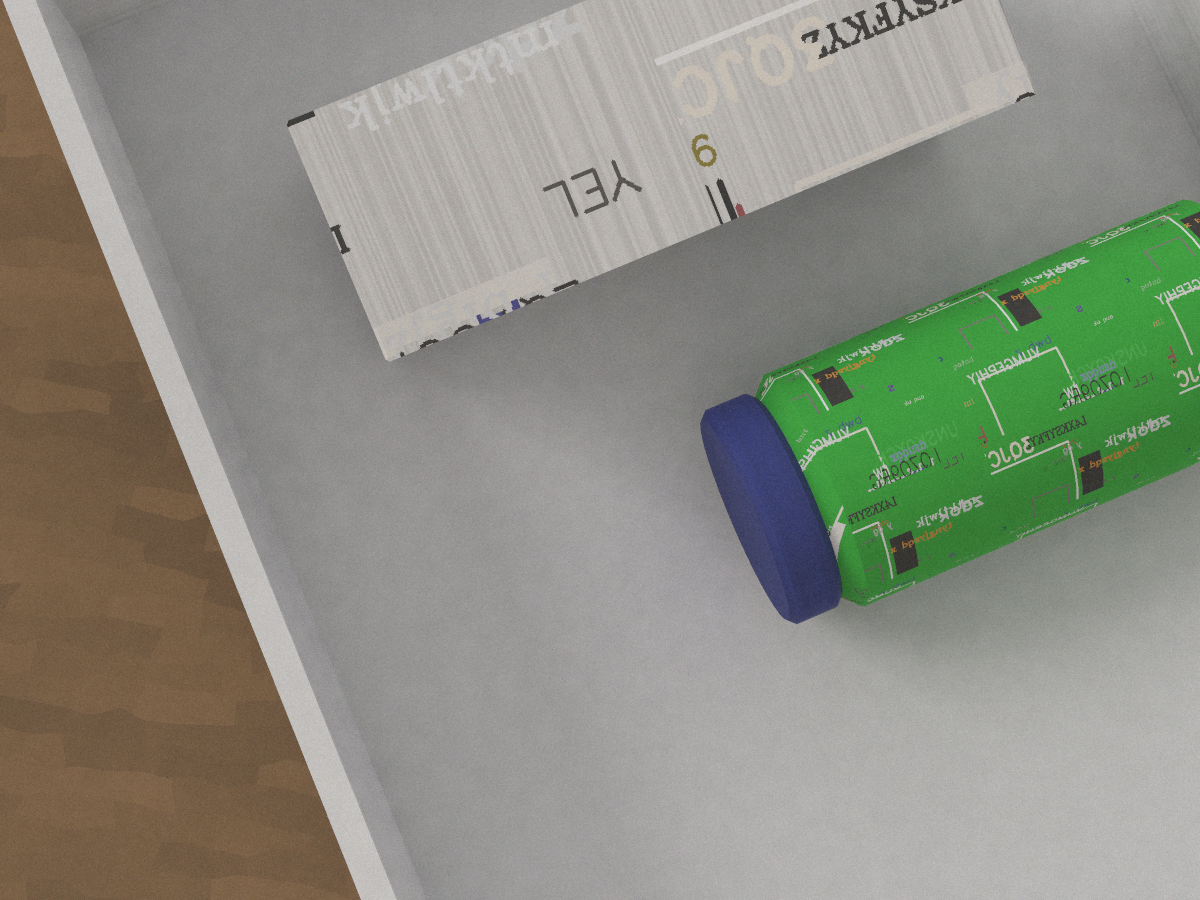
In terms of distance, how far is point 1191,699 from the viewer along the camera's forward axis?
56.2 centimetres

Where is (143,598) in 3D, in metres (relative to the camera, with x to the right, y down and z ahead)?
(-0.127, 0.041, 0.568)

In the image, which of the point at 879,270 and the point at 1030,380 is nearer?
the point at 1030,380

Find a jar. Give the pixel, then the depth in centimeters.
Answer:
(968, 420), 50.7 centimeters

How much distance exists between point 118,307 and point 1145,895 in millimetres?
328

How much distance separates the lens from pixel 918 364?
514mm

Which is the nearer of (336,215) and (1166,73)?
(336,215)

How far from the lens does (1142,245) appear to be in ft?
1.719

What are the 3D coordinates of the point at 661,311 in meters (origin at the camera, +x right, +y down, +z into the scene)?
(0.017, -0.039, 0.579)

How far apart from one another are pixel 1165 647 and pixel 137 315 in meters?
0.290

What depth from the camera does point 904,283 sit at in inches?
22.87

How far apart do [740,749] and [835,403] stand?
0.107m

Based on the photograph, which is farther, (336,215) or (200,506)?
(200,506)

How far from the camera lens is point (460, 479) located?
22.49 inches

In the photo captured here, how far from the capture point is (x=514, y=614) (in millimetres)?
565

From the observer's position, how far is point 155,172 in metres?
0.585

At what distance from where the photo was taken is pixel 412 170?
0.486m

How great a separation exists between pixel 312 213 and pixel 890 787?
0.749 ft
